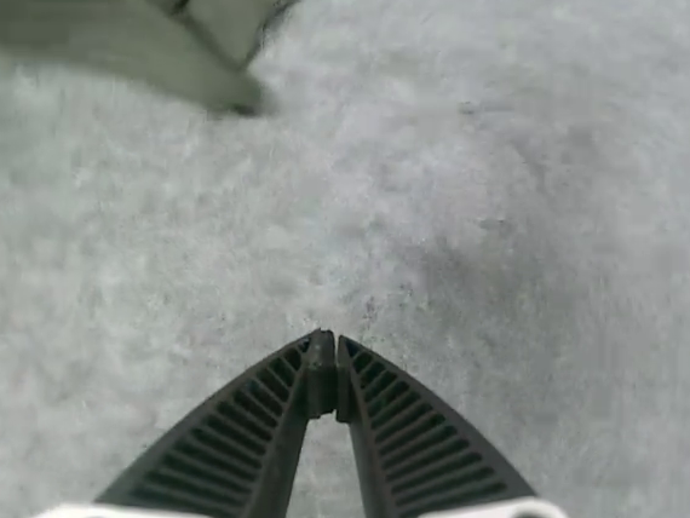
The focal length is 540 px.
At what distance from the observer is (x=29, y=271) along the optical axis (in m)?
0.210

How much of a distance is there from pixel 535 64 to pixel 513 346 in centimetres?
12.7

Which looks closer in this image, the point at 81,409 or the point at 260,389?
the point at 260,389

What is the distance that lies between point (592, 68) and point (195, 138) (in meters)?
0.179

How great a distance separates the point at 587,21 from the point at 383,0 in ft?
0.316

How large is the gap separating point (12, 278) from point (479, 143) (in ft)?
0.632

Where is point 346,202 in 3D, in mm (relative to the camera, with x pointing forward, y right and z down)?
(227, 1, -24)

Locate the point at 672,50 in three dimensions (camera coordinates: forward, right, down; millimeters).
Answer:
(253, 156, -100)

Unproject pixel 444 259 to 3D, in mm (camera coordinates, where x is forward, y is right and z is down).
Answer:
(231, 43, 0)

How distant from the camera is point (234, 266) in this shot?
0.720ft

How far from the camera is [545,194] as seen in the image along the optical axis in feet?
0.782

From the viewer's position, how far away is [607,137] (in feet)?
0.802

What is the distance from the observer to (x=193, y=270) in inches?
8.56

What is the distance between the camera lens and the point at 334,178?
0.746 ft

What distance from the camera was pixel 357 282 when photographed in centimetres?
22.6

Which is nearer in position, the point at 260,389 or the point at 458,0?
the point at 260,389

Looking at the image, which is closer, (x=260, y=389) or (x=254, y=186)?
(x=260, y=389)

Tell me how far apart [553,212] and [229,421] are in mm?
187

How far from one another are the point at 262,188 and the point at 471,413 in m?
0.128

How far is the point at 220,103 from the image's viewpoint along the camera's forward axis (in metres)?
0.223

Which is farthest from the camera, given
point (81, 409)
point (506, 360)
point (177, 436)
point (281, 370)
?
point (506, 360)

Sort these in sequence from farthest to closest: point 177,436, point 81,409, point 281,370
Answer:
point 81,409 > point 281,370 > point 177,436

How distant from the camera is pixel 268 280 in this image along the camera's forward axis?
22.1cm
